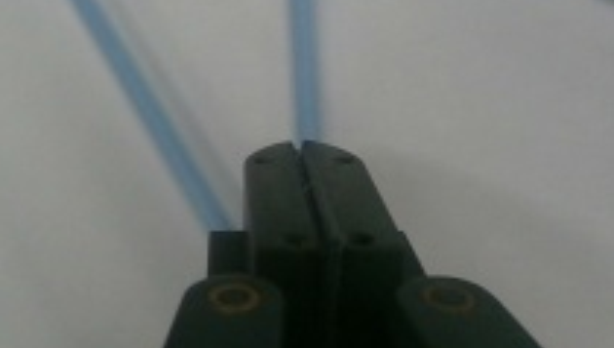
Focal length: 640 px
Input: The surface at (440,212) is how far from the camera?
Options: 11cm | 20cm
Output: 11cm
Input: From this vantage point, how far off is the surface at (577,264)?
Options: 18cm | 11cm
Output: 11cm
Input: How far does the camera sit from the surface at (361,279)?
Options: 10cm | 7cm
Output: 7cm
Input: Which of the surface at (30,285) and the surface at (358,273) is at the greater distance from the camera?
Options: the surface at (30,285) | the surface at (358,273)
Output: the surface at (30,285)
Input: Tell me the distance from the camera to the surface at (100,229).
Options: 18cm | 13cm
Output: 13cm
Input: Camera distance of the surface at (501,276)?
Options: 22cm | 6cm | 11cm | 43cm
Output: 11cm
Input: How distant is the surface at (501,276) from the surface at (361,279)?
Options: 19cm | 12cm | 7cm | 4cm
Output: 4cm
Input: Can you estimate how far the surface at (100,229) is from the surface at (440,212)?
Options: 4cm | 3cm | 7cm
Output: 7cm
